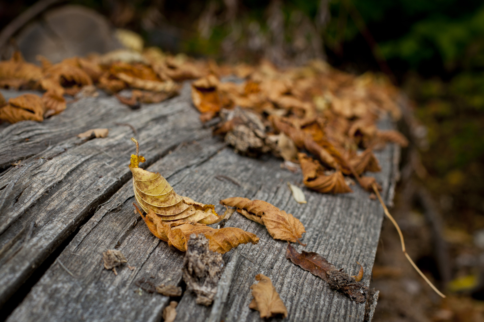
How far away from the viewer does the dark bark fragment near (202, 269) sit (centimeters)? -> 17.4 cm.
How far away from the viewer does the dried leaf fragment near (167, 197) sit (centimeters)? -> 20.5 cm.
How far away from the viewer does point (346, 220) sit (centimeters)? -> 24.9 cm.
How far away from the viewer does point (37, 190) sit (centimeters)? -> 20.1 cm.
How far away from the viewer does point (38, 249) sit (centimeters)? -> 17.2 cm.
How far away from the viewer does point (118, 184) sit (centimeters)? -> 23.0 cm.
